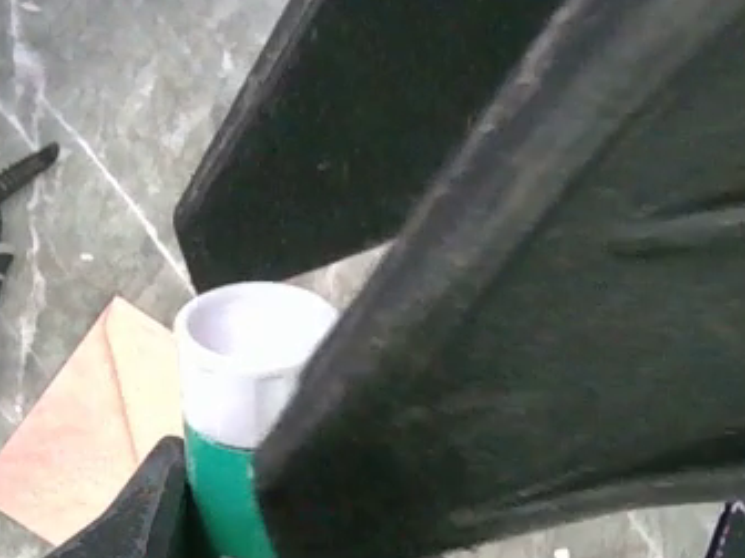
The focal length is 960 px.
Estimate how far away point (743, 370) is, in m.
0.07
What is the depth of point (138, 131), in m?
0.48
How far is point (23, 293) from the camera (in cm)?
43.6
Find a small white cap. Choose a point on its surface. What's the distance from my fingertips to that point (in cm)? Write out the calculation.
Where the fingertips would meet: pixel (275, 461), depth ~ 14.9 cm
Small white cap: pixel (256, 326), depth ~ 11.3 cm
Forward = object depth - fingertip depth = 11.3 - 14.9 = -3.6 cm
Right of the fingertips ~ -0.1 cm
Down from the fingertips ~ -2.0 cm
Total distance = sqrt(forward**2 + right**2 + down**2) = sqrt((-3.6)**2 + (-0.1)**2 + (-2.0)**2) = 4.1 cm
